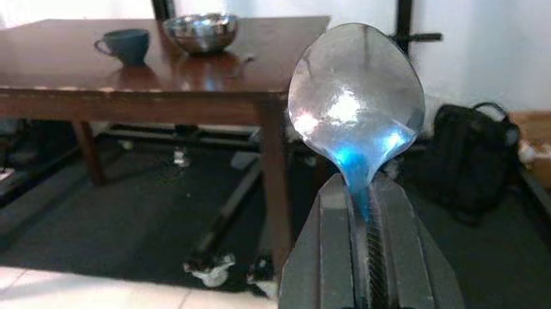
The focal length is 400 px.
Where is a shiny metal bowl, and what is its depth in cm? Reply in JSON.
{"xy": [209, 32], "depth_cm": 80.9}
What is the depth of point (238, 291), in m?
1.067
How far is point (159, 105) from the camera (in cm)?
67.3
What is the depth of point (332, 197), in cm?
9.2
